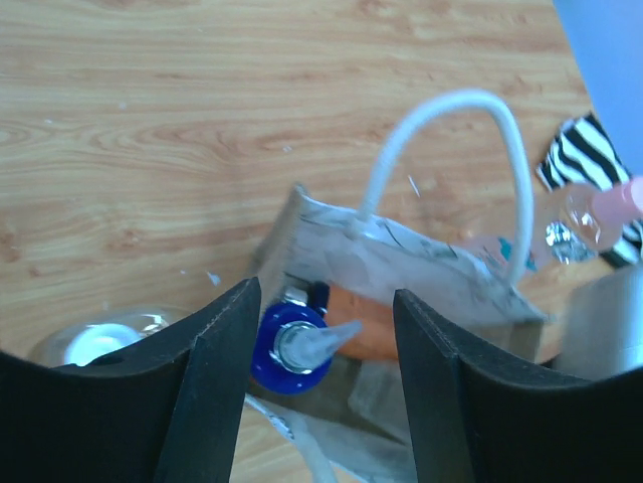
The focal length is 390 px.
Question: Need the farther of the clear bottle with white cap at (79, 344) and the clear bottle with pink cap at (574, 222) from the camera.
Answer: The clear bottle with pink cap

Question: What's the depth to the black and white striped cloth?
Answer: Roughly 0.554 m

